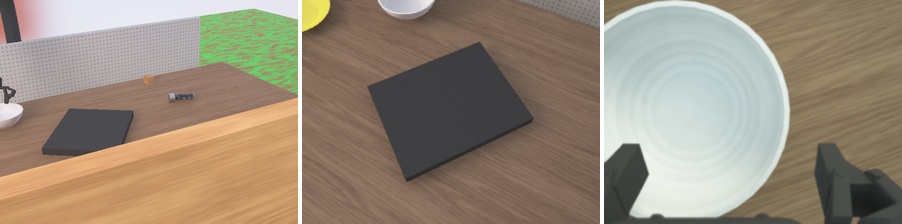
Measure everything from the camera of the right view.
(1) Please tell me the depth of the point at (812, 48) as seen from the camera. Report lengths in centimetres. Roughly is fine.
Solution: 20cm.
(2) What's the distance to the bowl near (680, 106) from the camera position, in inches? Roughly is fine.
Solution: 8in.
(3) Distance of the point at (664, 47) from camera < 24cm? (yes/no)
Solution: Yes.
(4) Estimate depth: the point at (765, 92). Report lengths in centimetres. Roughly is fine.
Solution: 17cm.
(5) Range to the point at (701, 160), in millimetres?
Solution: 191mm.
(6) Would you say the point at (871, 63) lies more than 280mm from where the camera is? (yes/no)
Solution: No.
